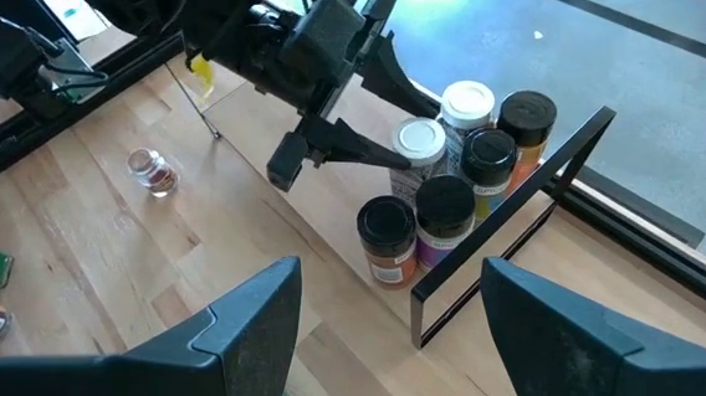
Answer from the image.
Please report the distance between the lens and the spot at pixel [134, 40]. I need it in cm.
70.4 cm.
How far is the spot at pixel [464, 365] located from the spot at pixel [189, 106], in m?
0.528 m.
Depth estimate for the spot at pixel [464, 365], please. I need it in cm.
38.1 cm.
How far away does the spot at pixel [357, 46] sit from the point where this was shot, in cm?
32.4 cm.
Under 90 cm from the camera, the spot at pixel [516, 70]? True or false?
False.
